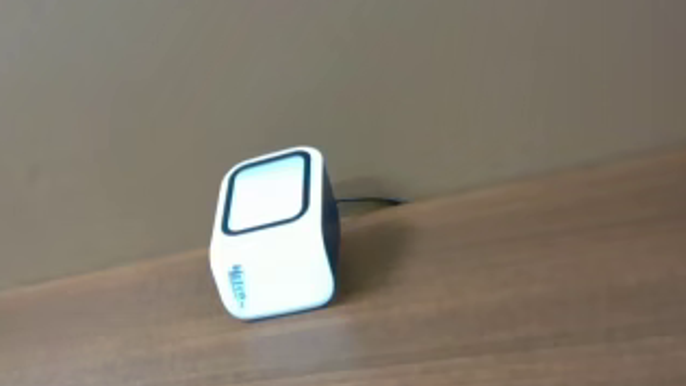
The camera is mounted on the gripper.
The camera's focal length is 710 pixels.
> What's the camera's distance to point (641, 163)?
Options: 117.8 cm | 58.5 cm
58.5 cm
> What's the camera's distance to point (652, 142)?
Options: 85.8 cm | 59.3 cm | 123.9 cm
59.3 cm
> What's the camera's distance to point (524, 302)?
Options: 23.7 cm | 45.7 cm | 88.0 cm | 169.7 cm
45.7 cm
